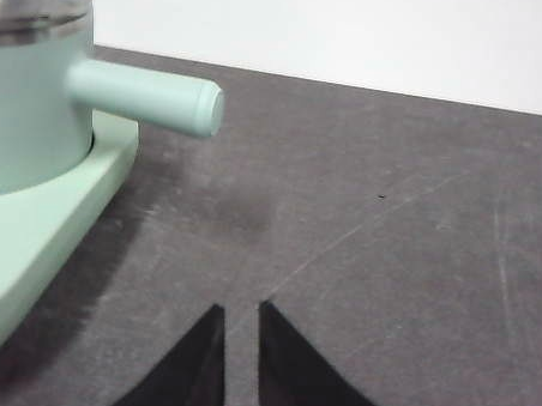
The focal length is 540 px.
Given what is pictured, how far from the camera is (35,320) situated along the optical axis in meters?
0.29

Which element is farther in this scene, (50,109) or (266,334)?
(50,109)

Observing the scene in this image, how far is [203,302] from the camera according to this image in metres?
0.32

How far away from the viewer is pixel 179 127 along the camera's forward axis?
0.945 ft

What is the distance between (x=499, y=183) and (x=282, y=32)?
1.097ft

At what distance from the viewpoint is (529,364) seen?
32.0 cm

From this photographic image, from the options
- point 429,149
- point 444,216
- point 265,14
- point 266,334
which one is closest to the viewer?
point 266,334

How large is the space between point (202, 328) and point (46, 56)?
0.22m

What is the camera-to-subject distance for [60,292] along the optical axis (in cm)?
30.9

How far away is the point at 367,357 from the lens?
0.30 metres

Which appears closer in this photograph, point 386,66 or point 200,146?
point 200,146

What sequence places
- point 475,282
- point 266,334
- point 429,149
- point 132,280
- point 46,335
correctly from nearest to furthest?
point 266,334 < point 46,335 < point 132,280 < point 475,282 < point 429,149

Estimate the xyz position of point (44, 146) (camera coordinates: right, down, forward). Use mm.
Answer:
(-125, -31, 294)

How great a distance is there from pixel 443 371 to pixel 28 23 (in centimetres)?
28.2

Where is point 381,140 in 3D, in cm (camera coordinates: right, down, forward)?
(11.6, -6.5, 57.2)

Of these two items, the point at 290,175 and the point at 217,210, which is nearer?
the point at 217,210

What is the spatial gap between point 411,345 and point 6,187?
24.3cm

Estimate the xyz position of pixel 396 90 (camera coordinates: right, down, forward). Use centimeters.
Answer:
(16.3, -14.8, 71.6)

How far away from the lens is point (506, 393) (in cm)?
29.9

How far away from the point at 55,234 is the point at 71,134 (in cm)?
7.0

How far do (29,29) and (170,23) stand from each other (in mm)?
477

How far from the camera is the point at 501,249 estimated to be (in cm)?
42.1

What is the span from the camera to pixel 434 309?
0.35 meters
